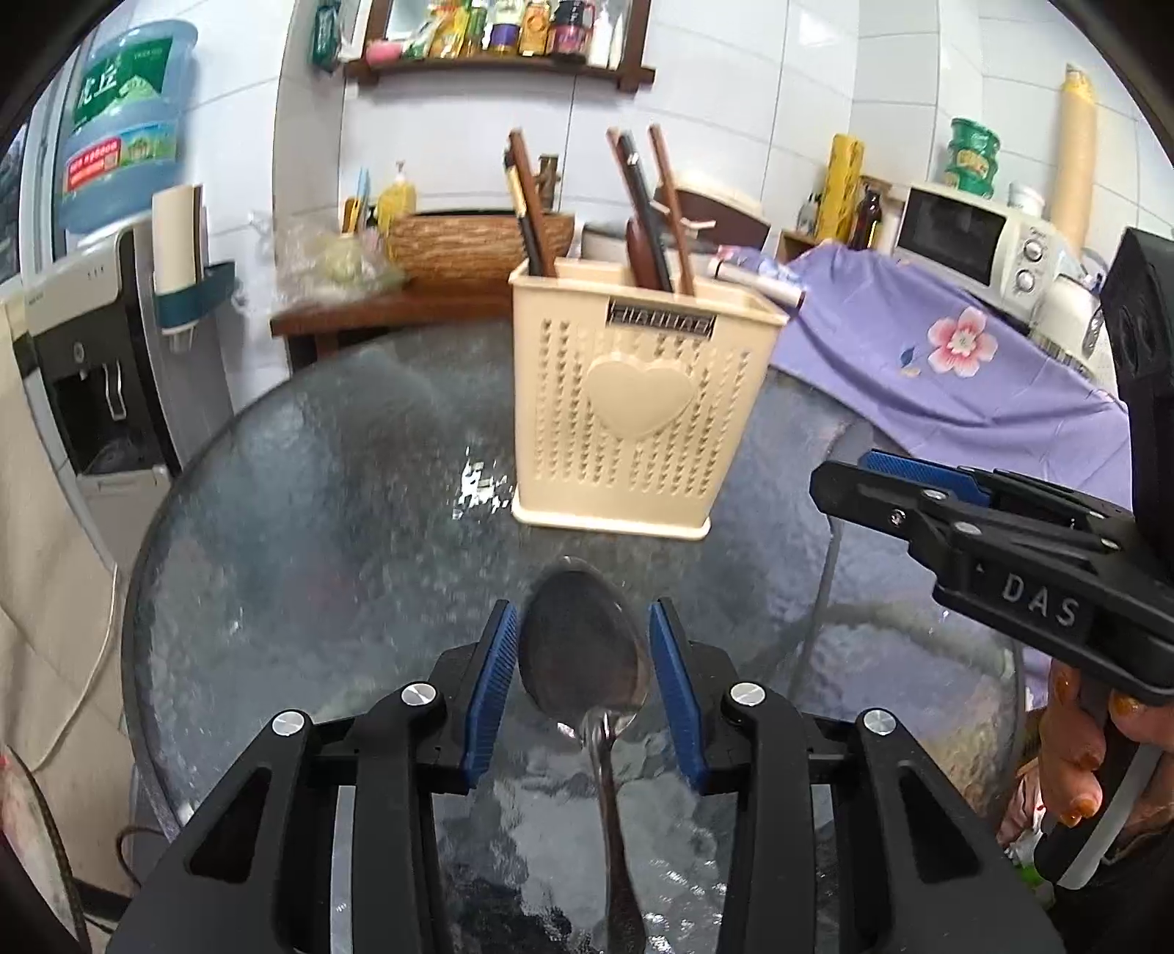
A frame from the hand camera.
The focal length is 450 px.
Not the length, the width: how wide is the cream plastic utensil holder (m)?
0.129 m.
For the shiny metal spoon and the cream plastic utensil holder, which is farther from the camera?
The cream plastic utensil holder.
